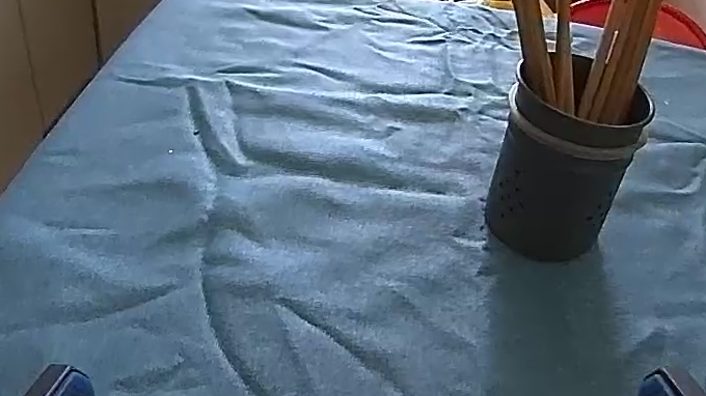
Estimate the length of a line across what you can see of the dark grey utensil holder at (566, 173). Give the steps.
True size ≈ 7.1 cm
Opposite edges: (500, 152), (621, 181)
Apparent size = √((621 − 500)² + (181 − 152)²) = 124 px
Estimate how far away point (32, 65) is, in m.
1.38
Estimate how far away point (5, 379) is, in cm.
26.3
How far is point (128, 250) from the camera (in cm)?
34.2
